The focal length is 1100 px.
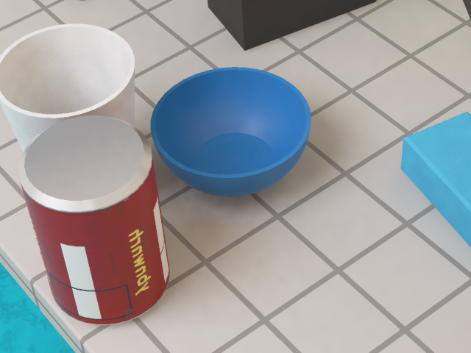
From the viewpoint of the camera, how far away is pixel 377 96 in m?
0.785

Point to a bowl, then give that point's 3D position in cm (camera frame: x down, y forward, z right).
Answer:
[231,130], at (-3.2, 76.1, -0.3)

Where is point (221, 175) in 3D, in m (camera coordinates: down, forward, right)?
(-0.001, 0.679, -0.008)

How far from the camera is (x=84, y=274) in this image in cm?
61.9

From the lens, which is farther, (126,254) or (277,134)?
(277,134)

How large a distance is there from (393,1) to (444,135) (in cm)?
18.9

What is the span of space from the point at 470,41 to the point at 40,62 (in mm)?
326

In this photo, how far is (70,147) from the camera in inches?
23.93

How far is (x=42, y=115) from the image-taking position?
0.635 m

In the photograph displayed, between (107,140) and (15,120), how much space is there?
72 mm

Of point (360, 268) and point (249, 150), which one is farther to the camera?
point (249, 150)

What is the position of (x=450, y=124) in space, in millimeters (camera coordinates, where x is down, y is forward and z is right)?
(-34, 715, 140)

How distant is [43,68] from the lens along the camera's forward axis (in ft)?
2.307

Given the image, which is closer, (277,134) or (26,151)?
(26,151)

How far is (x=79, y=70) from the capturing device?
712 millimetres

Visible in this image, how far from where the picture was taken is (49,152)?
1.988 feet

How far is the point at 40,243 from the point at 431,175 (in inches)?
9.79

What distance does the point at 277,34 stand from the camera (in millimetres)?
831
